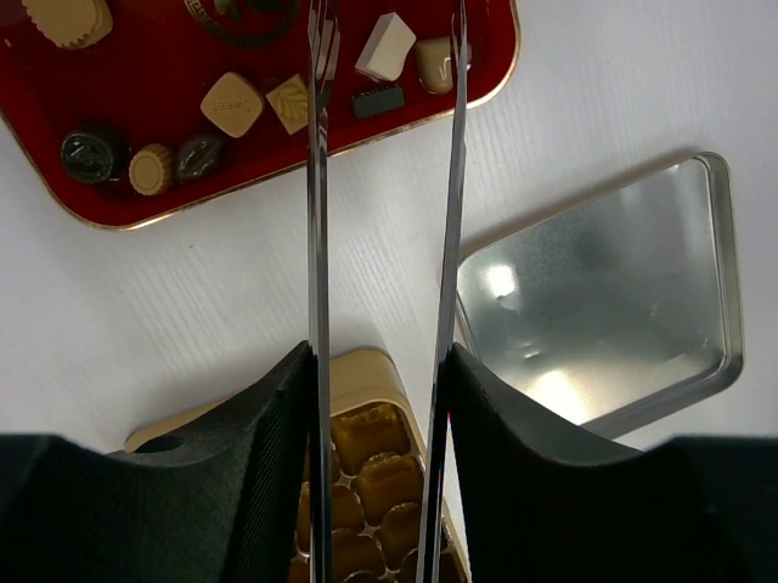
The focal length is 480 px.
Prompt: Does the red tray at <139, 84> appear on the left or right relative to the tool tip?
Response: left

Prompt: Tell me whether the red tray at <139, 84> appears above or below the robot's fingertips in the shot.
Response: Above

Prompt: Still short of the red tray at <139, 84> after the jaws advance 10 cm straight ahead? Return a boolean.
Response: True

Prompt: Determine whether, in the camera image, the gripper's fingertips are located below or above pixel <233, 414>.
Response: Above

